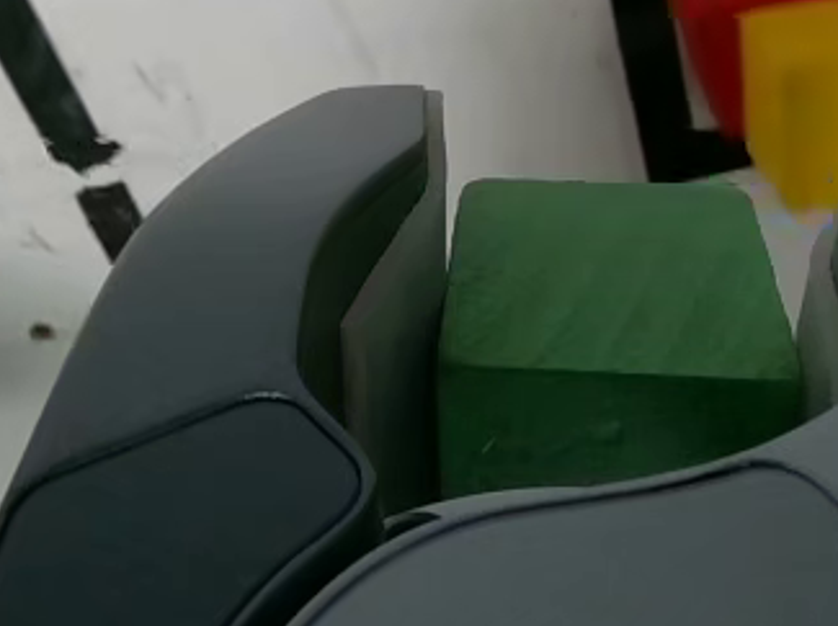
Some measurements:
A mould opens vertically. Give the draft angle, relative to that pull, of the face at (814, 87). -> About 83°
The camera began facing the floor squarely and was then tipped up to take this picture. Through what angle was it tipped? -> About 37°
